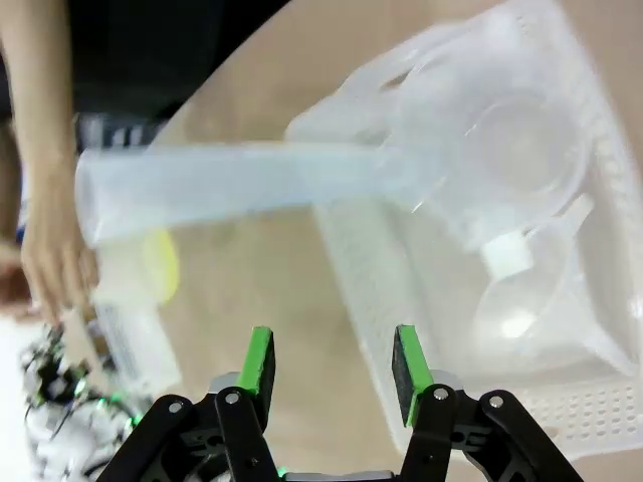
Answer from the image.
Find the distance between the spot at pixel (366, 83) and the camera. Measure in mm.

226 millimeters

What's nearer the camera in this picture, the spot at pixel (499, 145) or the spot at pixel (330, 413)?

the spot at pixel (499, 145)

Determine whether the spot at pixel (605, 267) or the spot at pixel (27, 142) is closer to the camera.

the spot at pixel (605, 267)

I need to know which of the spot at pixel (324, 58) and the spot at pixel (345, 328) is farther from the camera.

the spot at pixel (345, 328)

